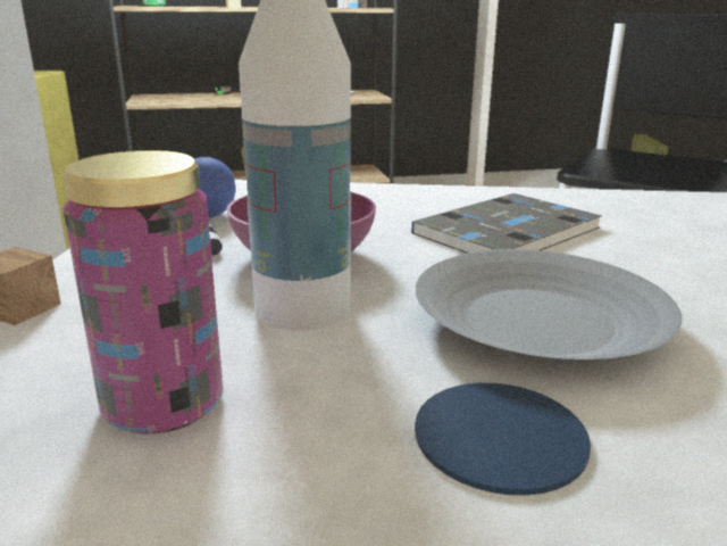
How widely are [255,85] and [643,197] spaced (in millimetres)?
586

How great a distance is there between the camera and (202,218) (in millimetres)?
335

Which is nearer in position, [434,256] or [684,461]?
[684,461]

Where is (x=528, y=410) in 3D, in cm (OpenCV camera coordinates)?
(9.7, 8.1, 37.6)

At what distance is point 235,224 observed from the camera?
557 mm

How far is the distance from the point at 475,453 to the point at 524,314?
178 mm

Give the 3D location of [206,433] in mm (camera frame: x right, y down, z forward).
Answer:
(-89, 90, 359)

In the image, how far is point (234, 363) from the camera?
43.0cm

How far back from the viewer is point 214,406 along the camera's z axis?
372 millimetres

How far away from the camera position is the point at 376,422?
0.370 metres

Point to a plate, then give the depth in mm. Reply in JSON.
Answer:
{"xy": [548, 305], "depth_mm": 508}

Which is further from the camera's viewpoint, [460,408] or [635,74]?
[635,74]

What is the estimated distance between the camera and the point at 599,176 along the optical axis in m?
1.650

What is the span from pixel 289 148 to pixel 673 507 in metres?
0.301

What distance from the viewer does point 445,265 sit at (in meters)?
0.534

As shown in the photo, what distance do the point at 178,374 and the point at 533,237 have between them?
0.399 metres

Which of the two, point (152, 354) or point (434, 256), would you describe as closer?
point (152, 354)

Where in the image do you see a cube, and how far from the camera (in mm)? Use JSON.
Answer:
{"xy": [26, 284], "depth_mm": 480}

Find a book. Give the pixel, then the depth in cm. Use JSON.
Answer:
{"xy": [506, 224], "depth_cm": 66.3}

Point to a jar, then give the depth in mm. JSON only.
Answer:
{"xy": [145, 287], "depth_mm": 319}

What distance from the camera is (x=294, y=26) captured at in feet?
1.321
